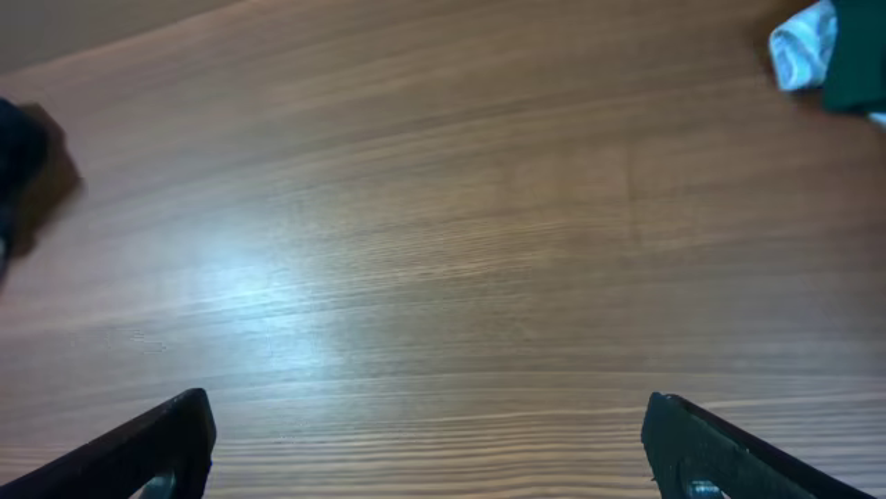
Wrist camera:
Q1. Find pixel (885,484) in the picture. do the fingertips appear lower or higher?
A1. higher

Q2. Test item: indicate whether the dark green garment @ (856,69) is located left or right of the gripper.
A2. right

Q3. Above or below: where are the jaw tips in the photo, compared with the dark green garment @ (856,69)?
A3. below

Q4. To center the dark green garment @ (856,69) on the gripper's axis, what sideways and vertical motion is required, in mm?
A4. right by 309 / up by 54

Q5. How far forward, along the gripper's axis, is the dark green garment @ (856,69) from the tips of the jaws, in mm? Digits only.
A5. 287

